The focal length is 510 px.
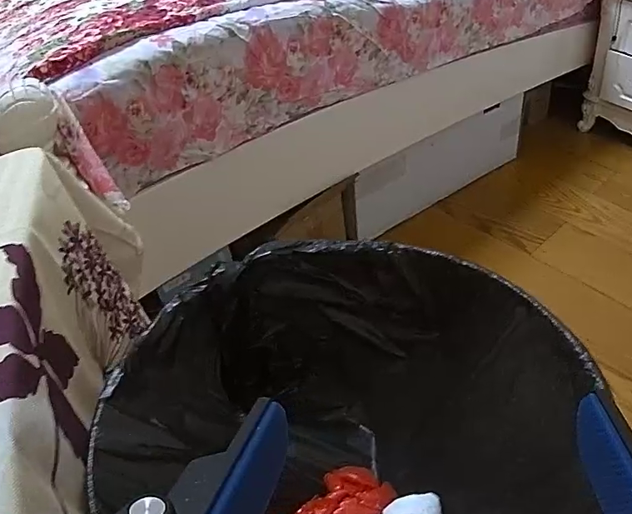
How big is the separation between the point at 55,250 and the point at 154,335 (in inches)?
4.02

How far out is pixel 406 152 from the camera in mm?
1141

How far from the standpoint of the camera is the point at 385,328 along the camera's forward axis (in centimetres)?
34.2

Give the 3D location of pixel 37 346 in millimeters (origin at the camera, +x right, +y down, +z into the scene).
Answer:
(-150, 44, 240)

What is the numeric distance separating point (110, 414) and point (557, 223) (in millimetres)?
1219

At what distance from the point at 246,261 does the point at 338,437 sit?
135mm

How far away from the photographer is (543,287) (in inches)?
41.26

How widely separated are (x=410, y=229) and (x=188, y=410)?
1.020m

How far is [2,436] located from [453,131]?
1.195 m

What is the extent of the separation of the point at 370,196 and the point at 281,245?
83.5 centimetres

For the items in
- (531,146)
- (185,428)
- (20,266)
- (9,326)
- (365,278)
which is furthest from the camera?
(531,146)

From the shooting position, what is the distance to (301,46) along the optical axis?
30.70 inches

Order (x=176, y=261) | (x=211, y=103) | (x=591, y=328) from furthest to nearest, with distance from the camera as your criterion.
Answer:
(x=591, y=328), (x=176, y=261), (x=211, y=103)

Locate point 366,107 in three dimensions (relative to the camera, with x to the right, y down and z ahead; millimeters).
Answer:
(89, -284, 940)

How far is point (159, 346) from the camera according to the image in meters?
0.294

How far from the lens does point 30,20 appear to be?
0.988 meters

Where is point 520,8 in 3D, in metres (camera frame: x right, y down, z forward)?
(0.468, -0.619, 1.078)

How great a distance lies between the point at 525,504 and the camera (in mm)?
223

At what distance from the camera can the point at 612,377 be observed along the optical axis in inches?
32.94

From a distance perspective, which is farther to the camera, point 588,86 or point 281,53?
point 588,86

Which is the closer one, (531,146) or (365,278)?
(365,278)

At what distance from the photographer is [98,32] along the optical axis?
0.624 m
